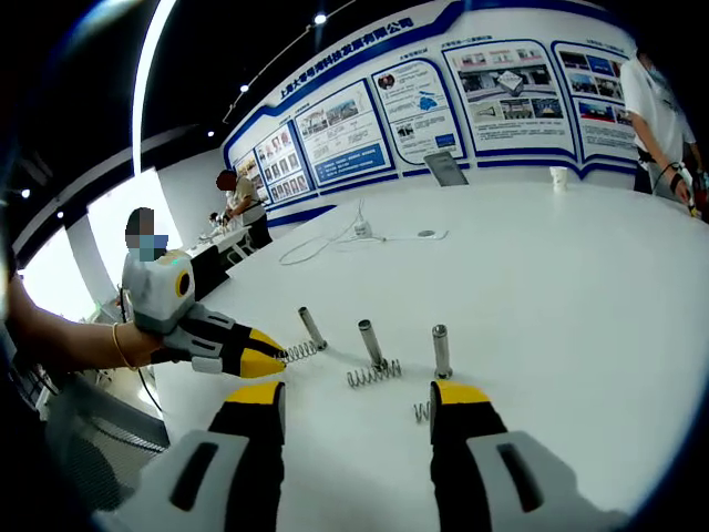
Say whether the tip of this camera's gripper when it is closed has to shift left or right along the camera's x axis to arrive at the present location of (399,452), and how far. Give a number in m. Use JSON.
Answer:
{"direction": "right", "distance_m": 0.026}

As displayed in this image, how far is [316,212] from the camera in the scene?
10.746ft

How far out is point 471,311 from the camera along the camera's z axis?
24.8cm

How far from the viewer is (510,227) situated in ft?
1.34

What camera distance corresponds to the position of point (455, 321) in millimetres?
243

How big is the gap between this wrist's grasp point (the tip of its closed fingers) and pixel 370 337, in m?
0.08

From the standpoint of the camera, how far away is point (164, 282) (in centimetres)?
15.6

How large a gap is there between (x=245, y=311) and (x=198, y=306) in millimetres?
200

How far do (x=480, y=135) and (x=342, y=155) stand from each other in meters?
1.56

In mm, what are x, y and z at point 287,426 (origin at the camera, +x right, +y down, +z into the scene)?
(-67, 144, 179)

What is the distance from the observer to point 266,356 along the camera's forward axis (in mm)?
214

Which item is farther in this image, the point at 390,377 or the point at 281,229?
the point at 281,229

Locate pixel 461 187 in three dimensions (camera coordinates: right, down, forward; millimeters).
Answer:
(440, -369, 882)

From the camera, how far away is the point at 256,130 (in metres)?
2.98

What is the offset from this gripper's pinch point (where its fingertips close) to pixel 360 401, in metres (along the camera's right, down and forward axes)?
(-0.002, 0.054, 0.064)

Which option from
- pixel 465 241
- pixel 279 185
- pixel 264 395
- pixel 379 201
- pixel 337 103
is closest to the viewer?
pixel 264 395

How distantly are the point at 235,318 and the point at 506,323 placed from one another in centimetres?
45.5

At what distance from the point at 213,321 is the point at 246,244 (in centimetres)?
240.8

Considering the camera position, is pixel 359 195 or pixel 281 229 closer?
pixel 359 195

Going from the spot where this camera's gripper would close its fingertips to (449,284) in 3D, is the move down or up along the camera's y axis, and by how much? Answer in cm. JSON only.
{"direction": "up", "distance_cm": 4.7}

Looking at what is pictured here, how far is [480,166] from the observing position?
171.5 cm

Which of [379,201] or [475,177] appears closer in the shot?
[379,201]

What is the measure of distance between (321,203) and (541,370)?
10.554 feet

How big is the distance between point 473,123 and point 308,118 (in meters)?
1.96

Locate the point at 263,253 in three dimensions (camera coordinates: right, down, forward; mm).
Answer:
(-364, -79, 835)

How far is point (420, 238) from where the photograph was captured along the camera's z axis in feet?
1.61

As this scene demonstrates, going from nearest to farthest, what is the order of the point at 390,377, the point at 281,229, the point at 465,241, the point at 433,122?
the point at 390,377 < the point at 465,241 < the point at 433,122 < the point at 281,229
